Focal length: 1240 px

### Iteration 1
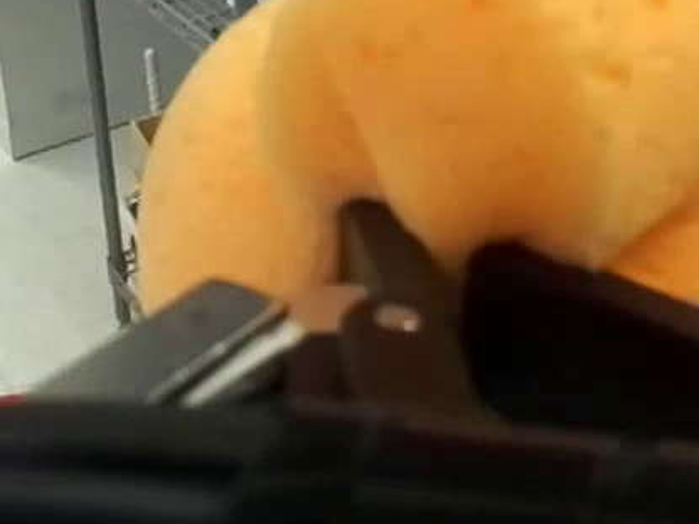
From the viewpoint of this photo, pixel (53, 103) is 2325 mm away.
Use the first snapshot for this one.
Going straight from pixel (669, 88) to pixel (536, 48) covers 15 mm.

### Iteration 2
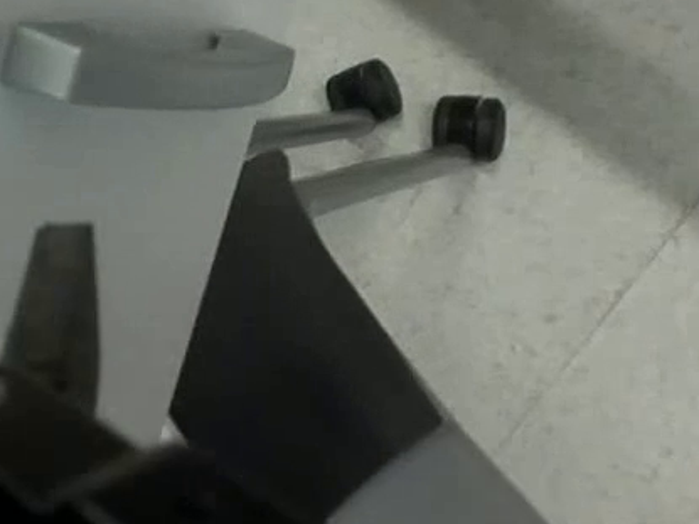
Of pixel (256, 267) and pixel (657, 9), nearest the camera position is pixel (256, 267).

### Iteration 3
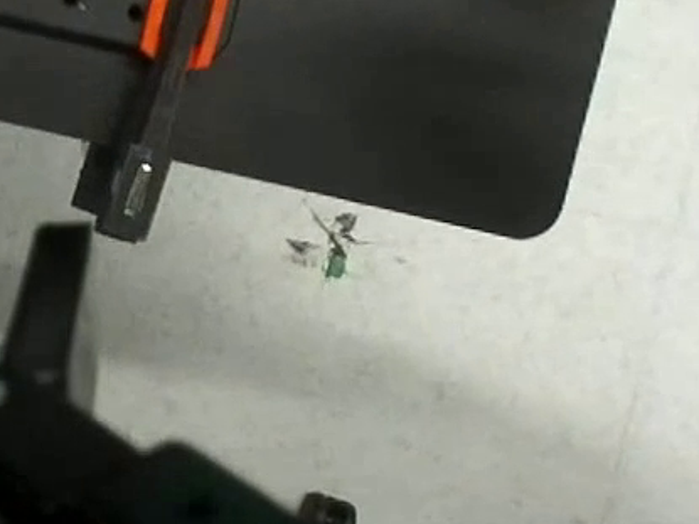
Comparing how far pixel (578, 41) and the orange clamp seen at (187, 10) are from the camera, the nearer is the orange clamp seen at (187, 10).
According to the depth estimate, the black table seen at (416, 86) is 509 mm from the camera.
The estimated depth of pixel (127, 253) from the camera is 1271 mm.
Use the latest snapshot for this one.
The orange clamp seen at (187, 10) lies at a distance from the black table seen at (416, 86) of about 108 mm.
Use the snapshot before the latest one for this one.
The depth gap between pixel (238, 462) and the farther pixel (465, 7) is 442 mm.
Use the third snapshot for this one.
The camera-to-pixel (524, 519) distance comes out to 1471 mm.
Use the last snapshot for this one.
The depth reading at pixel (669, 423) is 1491 mm.
